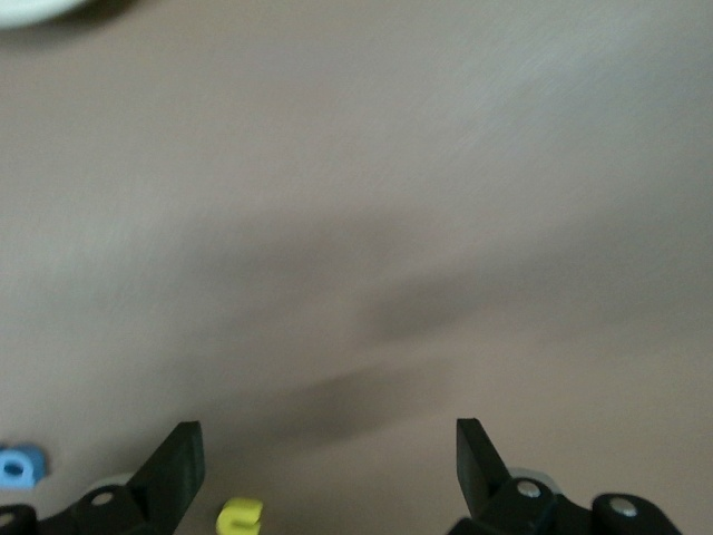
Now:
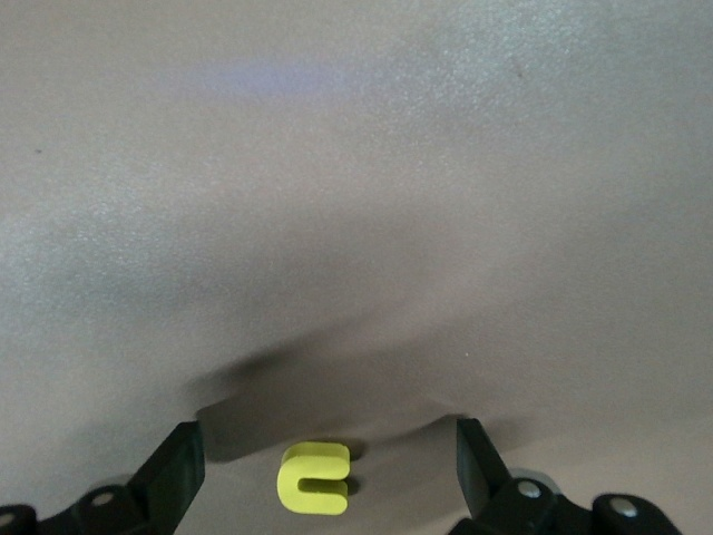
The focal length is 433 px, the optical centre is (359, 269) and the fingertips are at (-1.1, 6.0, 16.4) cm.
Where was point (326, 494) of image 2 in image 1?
[245, 531]
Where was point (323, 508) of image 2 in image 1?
out of view
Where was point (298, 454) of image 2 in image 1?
[231, 505]
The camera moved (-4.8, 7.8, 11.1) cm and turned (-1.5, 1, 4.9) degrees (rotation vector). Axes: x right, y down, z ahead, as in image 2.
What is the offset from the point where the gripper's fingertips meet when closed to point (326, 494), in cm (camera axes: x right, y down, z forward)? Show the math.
Match in image 1: (245, 531)
Lens distortion: small
With the camera's turn undone = (245, 531) rotated by (1.5, -1, -4.9) degrees = (261, 526)
Shift in x = 261 − 326 = -65 px
Pixels from centre = 261 − 359 = -98 px
Depth = (focal length × move right − pixels from centre × move ahead) ÷ shift = (433 × (-4.8) − (-98) × 11.1) ÷ (-65) = (-2078.4 − (-1087.8)) ÷ (-65) = -990.6 ÷ (-65) = 15.2 cm
Right of the camera = (x − centre x) × depth ÷ focal length = (326 − 359) × 15.2 ÷ 433 = -1.2 cm
Down from the camera = (y − centre y) × depth ÷ focal length = (494 − 269) × 15.2 ÷ 433 = 7.9 cm
From the fingertips = (right, down, depth) − fingertips = (-1.2, 7.9, 15.2) − (-1.1, 6.0, 16.4) = (-0.1, 1.9, -1.2) cm
Would the fingertips close on that exact spot? no
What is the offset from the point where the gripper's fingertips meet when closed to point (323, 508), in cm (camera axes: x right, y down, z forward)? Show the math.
Match in image 1: out of view, so can't triangulate
Depth by eye ≈ 14.5 cm
Right of the camera = (x − centre x) × depth ÷ focal length = (323 − 359) × 14.5 ÷ 433 = -1.2 cm
Down from the camera = (y − centre y) × depth ÷ focal length = (508 − 269) × 14.5 ÷ 433 = 8.0 cm
From the fingertips = (right, down, depth) − fingertips = (-1.2, 8.0, 14.5) − (-1.1, 6.0, 16.4) = (-0.1, 2.0, -1.9) cm
Would the fingertips close on that exact spot? no
